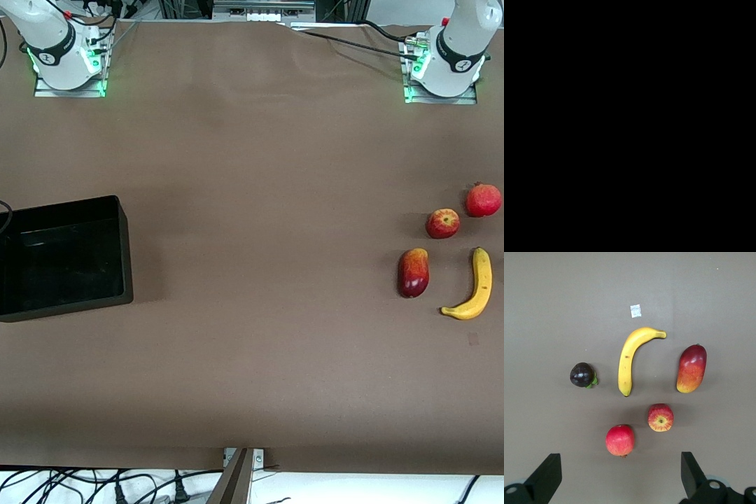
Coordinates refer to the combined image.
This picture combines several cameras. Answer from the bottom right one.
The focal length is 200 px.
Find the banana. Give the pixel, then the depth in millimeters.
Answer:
(631, 358), 501 millimeters

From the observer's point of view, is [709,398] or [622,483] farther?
[622,483]

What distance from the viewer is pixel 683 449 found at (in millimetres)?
565

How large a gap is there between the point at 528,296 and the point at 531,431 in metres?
0.37

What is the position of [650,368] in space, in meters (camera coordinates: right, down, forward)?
(0.053, -0.024, 0.532)

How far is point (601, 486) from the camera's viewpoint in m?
0.61

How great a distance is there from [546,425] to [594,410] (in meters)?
0.15

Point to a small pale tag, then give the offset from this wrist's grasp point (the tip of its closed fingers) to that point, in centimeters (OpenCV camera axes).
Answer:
[635, 311], offset (1.9, -23.0, 34.6)

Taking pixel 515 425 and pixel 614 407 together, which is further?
pixel 515 425

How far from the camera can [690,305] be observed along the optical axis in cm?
49.5

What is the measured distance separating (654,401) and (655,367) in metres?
0.09

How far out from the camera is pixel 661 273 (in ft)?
1.60

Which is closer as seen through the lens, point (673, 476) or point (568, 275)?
point (568, 275)

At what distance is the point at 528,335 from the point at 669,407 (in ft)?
1.39

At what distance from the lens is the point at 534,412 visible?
23.07 inches

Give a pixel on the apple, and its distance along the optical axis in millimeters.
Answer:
(660,417), 493 millimeters

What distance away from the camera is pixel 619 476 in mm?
600

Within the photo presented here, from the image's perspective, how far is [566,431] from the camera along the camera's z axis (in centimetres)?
58.8

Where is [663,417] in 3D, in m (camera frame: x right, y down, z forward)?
(0.081, 0.097, 0.492)

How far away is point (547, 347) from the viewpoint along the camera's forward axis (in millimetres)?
546
